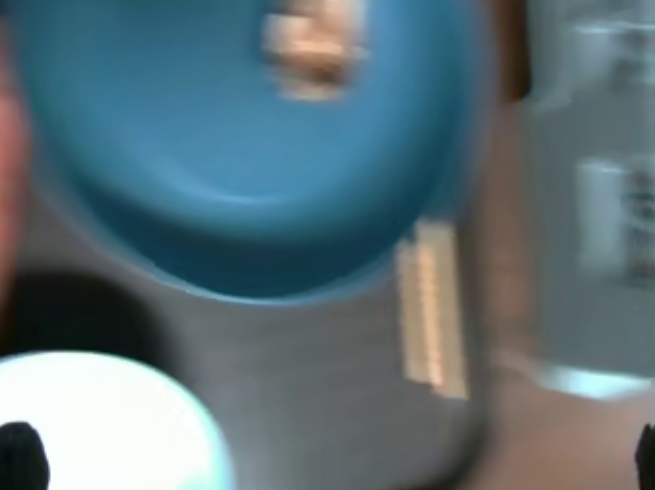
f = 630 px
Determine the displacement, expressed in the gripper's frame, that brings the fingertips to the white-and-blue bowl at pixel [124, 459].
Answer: 9.5 cm to the left / 13.6 cm down / 12.8 cm forward.
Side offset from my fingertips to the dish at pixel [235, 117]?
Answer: 5.1 cm to the left.
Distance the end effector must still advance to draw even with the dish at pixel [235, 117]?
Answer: 21.7 cm.
